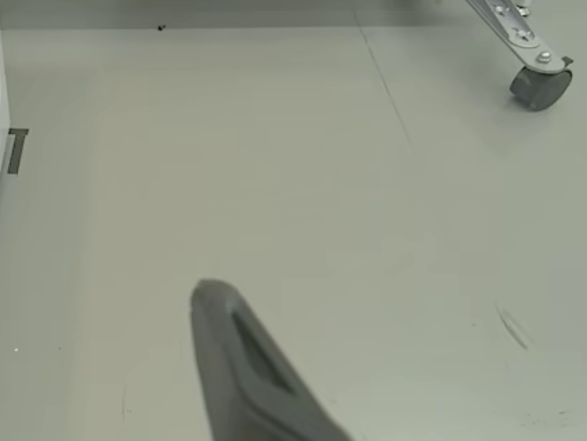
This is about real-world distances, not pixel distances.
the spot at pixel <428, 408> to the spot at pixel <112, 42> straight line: 59 cm
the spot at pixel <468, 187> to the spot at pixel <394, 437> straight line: 31 cm
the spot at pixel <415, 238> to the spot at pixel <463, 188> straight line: 10 cm
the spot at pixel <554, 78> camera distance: 88 cm
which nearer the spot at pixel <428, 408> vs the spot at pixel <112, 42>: the spot at pixel <428, 408>
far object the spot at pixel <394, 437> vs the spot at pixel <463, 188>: the spot at pixel <463, 188>
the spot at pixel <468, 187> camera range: 78 cm
